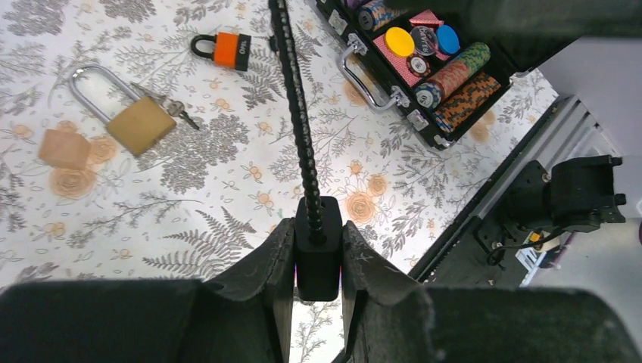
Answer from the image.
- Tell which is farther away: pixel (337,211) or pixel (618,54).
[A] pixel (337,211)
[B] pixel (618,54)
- B
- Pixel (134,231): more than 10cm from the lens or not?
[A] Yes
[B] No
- A
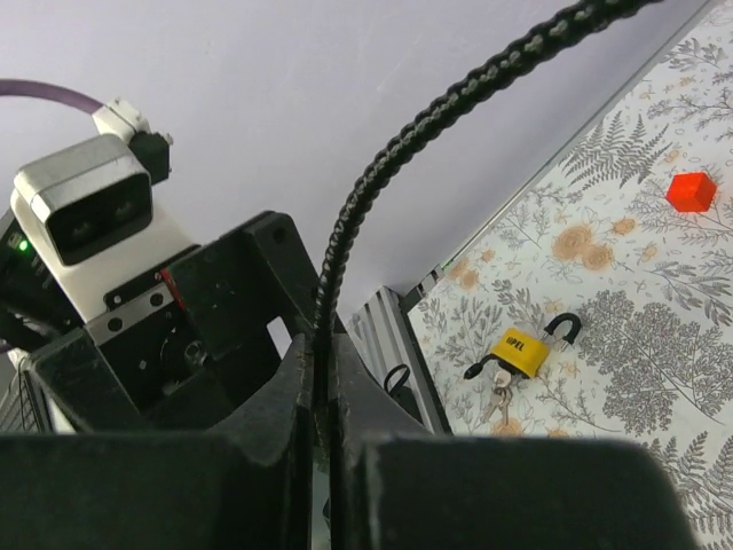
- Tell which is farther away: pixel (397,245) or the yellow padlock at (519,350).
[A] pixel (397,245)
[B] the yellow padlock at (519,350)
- A
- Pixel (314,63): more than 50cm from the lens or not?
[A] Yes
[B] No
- A
